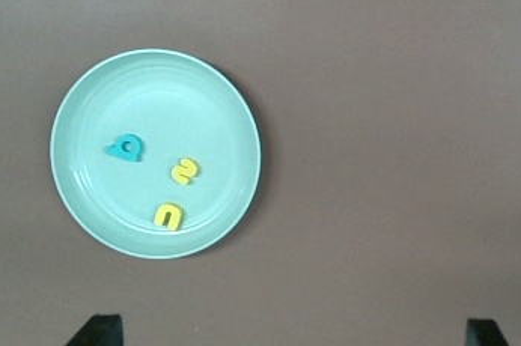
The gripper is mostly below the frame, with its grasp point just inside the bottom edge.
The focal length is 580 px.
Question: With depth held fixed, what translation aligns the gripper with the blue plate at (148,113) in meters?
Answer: 0.168 left, 0.019 up

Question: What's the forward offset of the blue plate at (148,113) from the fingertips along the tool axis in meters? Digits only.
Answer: 0.403

